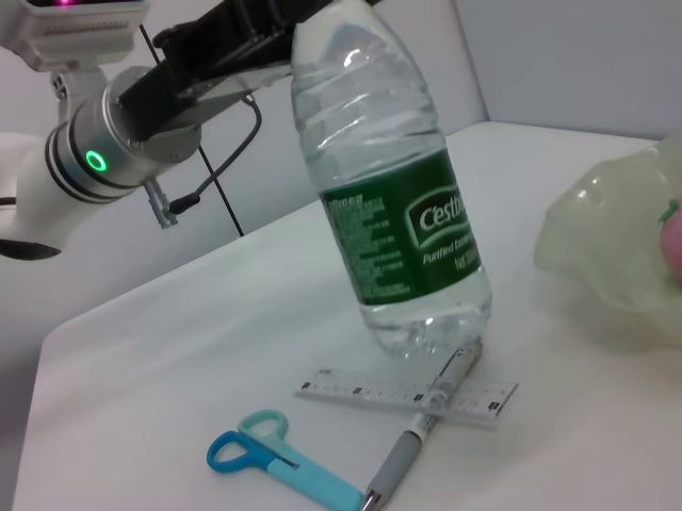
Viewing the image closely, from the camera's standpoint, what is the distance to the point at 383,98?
23.4cm

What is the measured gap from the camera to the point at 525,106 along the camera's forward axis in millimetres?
757

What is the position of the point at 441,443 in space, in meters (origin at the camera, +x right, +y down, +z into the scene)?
(0.049, 0.098, 0.340)

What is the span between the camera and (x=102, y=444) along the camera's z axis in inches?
18.22

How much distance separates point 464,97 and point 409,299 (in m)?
0.640

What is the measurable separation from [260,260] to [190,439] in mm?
284

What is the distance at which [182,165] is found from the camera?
0.776 metres

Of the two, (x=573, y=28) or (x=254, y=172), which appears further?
(x=254, y=172)

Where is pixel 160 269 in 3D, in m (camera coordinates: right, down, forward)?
(-0.229, 0.016, 0.790)

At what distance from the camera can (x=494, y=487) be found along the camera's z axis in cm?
30.2

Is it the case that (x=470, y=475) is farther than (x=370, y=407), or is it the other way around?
(x=370, y=407)

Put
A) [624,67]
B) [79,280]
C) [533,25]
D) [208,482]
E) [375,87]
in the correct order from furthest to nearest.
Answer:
[79,280] > [533,25] > [624,67] > [208,482] > [375,87]

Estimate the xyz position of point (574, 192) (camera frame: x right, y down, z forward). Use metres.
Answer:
(0.148, -0.043, 0.425)

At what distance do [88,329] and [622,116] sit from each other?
57.8cm

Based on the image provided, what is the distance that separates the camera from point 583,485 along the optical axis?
28.6 cm

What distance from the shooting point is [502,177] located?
0.648m

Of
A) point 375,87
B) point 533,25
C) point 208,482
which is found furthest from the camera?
point 533,25

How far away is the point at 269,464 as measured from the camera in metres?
0.366

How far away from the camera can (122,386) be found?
1.751 feet

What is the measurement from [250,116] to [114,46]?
1.359 feet

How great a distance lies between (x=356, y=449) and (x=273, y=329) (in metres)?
0.188

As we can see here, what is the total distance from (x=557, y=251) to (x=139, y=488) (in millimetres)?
291

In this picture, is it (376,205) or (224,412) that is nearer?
(376,205)
